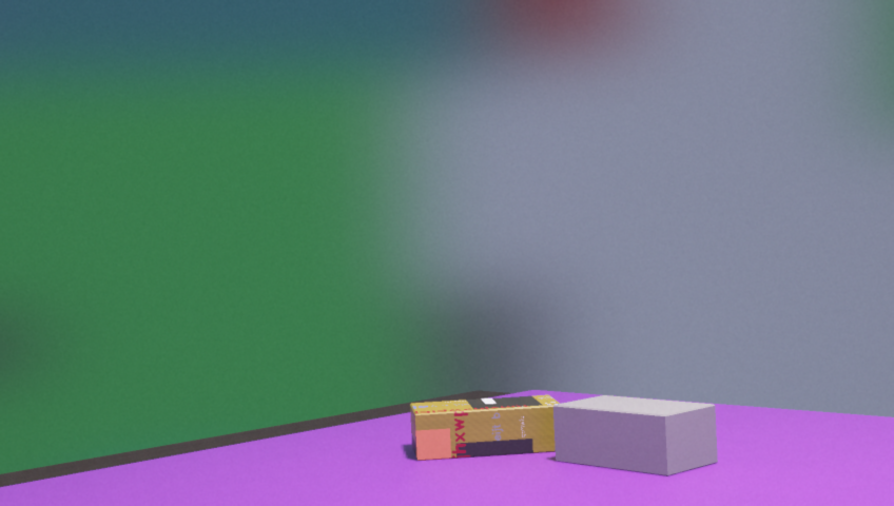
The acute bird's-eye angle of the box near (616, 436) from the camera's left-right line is 47 deg.
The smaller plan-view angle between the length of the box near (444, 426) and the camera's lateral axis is 5 deg.
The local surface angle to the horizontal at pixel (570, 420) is 90 deg.
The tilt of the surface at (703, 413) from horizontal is 89 deg.
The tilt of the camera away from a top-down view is 89 deg.
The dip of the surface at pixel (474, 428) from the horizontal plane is 90 deg.
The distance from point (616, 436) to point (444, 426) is 4 inches.
